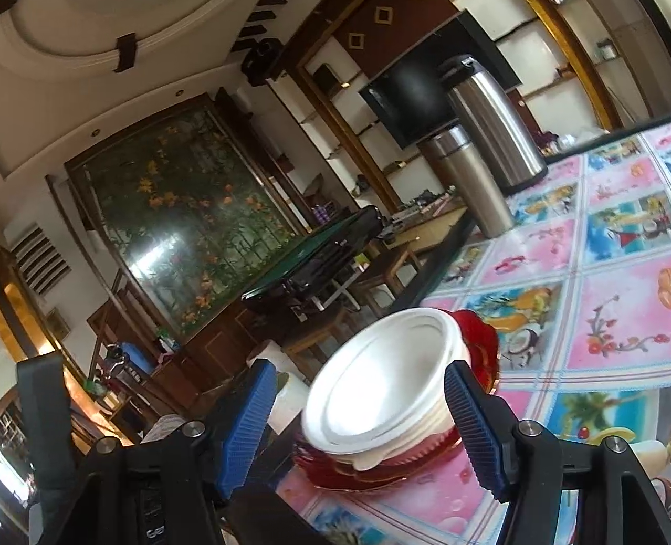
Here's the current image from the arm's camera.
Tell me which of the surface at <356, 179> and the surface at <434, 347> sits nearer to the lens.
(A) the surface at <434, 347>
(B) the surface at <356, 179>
A
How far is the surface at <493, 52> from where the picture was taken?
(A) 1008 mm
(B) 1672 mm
B
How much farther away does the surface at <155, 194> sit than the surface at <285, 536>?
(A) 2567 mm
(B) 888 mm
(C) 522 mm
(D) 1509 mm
A
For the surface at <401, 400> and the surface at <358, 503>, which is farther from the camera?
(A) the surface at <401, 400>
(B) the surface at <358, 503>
A
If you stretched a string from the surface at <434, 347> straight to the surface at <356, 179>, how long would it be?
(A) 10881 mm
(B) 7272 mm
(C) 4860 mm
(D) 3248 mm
D
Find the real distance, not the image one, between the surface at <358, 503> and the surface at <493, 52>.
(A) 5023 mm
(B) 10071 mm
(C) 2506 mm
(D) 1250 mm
C
